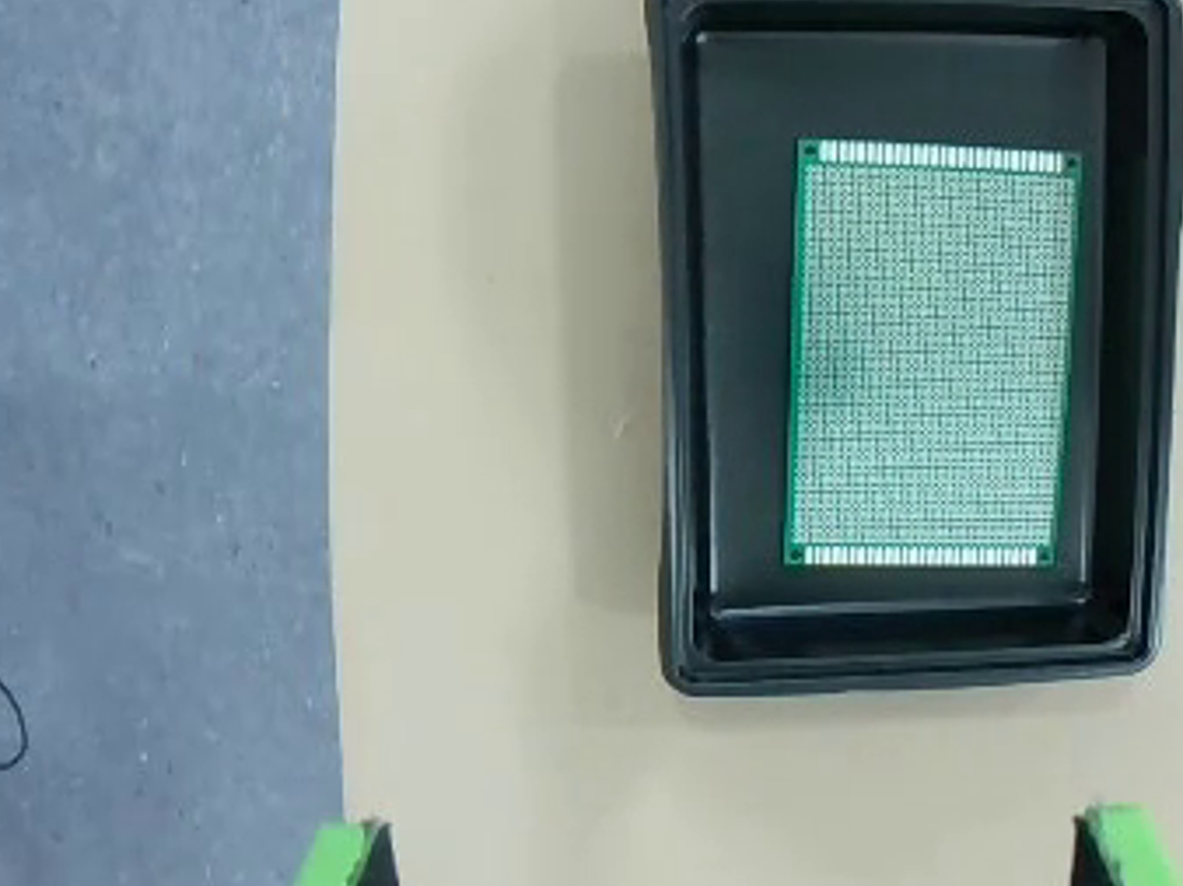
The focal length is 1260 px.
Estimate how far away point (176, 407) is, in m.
1.219
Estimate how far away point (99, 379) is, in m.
1.209
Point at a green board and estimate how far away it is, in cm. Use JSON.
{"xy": [932, 299], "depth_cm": 34.5}
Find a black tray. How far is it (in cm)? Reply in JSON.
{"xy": [771, 54], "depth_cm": 32.7}
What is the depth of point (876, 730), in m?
0.375
